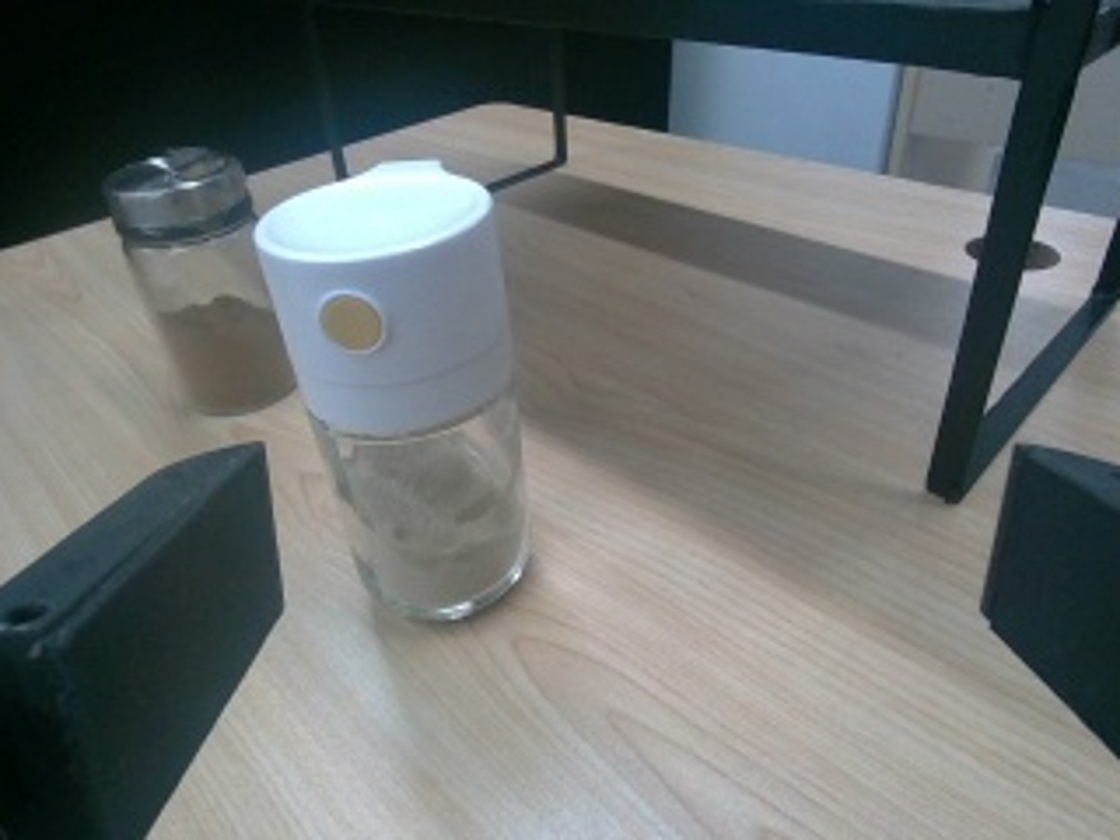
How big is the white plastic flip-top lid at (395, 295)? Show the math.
Actual size ≈ 7.9 cm
Edge pixels: (358, 176), (435, 423)
Size in the image = √((435 - 358)² + (423 - 176)²) = 259 px
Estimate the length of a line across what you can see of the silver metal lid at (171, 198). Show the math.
Actual size ≈ 6.2 cm
Edge pixels: (112, 219), (242, 175)
Size in the image = √((242 - 112)² + (219 - 175)²) = 137 px
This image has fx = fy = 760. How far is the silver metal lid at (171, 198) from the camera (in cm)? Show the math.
Distance = focal length · actual size / size in the image = 760 · 6.2 / 137 = 34.4 cm
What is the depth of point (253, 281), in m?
0.388
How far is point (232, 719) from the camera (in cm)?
25.6
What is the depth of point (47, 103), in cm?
76.4
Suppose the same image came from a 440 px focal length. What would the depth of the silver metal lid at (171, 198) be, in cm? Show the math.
Distance = focal length · actual size / size in the image = 440 · 6.2 / 137 = 19.9 cm
